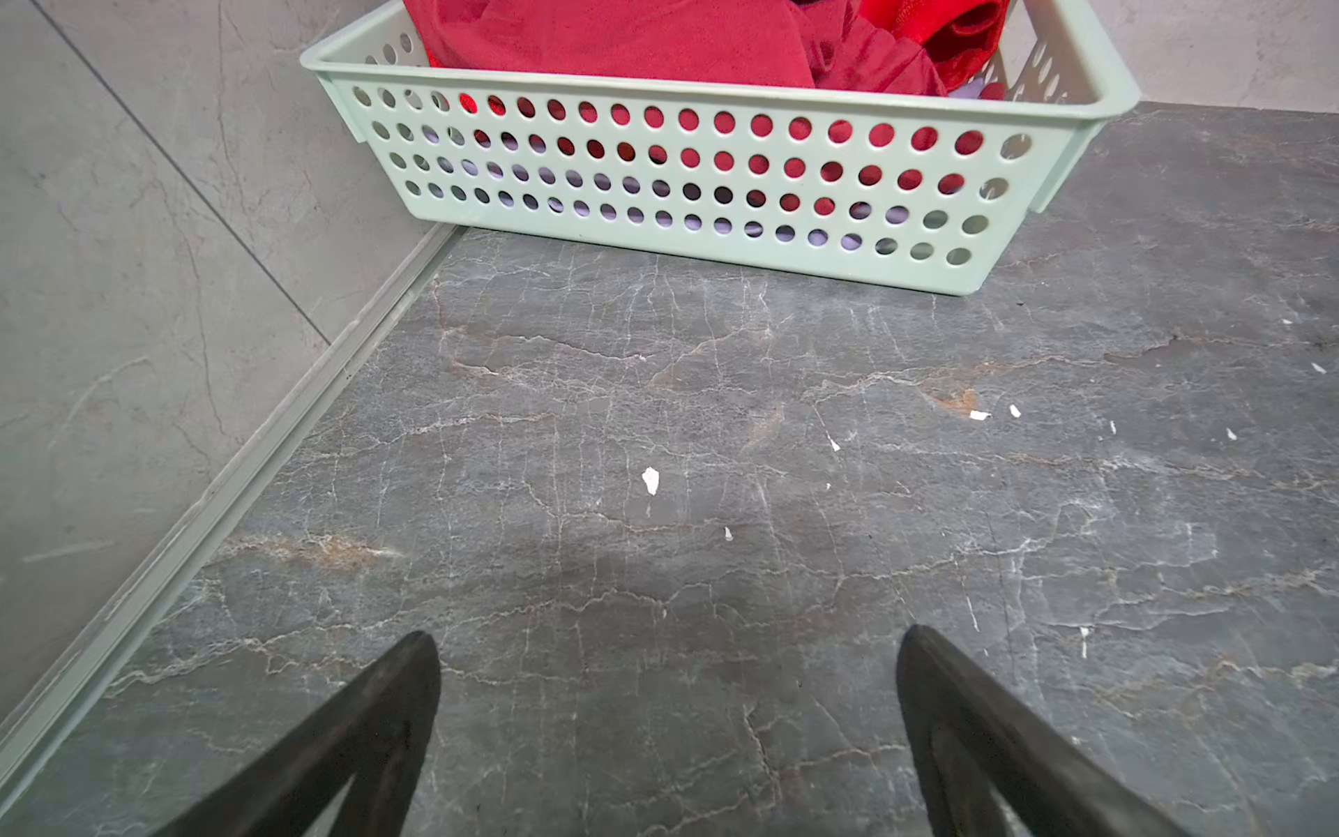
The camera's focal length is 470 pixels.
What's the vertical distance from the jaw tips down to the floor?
5.4 centimeters

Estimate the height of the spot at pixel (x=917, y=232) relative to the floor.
3.4 centimeters

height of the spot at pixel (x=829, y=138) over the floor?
6.9 centimeters

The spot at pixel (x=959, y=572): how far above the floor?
0.0 centimeters

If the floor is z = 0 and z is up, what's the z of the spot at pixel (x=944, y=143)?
7.0 centimeters

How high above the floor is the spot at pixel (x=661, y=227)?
2.2 centimeters

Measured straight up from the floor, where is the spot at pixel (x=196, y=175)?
6.2 centimeters

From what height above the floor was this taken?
15.9 centimeters

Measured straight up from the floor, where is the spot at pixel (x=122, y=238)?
5.8 centimeters

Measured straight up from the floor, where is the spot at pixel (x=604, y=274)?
0.0 centimeters

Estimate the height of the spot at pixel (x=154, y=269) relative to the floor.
4.4 centimeters

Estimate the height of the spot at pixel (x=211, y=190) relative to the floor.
5.4 centimeters

